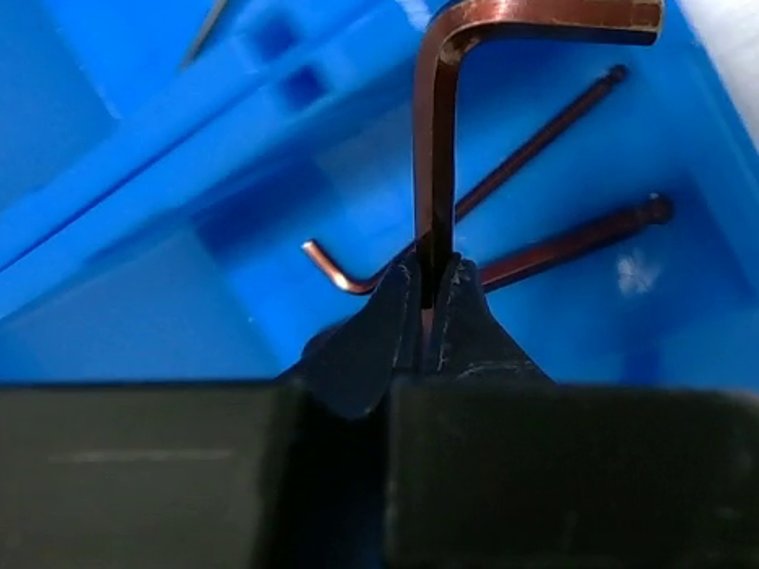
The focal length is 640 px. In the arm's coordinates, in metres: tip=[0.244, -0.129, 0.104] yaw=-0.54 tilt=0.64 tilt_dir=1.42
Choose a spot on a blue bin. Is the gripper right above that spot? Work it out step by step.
Blue bin: pixel (138, 202)
Going straight down, the gripper lands at: (516, 175)
Offset right in the picture ≈ -0.069 m
Offset up in the picture ≈ 0.017 m, after correcting for the viewing angle (in raw pixels, the point is below the landing spot)
Picture right, in the arm's axes = (cos(yaw), sin(yaw)) = (cos(-0.54), sin(-0.54)) = (0.858, -0.514)
Picture up, in the arm's axes = (-sin(yaw), cos(yaw)) = (0.514, 0.858)
Move = offset right * picture right + offset up * picture up = -0.069 * (0.858, -0.514) + 0.017 * (0.514, 0.858) = (-0.050, 0.050) m
Goal = tip + move = (0.244, -0.129) + (-0.050, 0.050) = (0.194, -0.079) m
Length of the move = sqrt((-0.050)^2 + 0.050^2) = 0.071 m
Lined up (within 0.02 m)? 0.071 >= 0.02, so no
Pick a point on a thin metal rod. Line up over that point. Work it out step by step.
Thin metal rod: pixel (590, 98)
Going straight down, the gripper lands at: (516, 175)
Offset right in the picture ≈ 0.024 m
Offset up in the picture ≈ 0.030 m
Picture right, in the arm's axes = (cos(yaw), sin(yaw)) = (cos(-0.54), sin(-0.54)) = (0.858, -0.514)
Picture up, in the arm's axes = (-sin(yaw), cos(yaw)) = (0.514, 0.858)
Move = offset right * picture right + offset up * picture up = 0.024 * (0.858, -0.514) + 0.030 * (0.514, 0.858) = (0.036, 0.013) m
Goal = tip + move = (0.244, -0.129) + (0.036, 0.013) = (0.280, -0.116) m
Length of the move = sqrt(0.036^2 + 0.013^2) = 0.038 m
Lined up to begin with (within 0.02 m)? 0.038 >= 0.02, so no
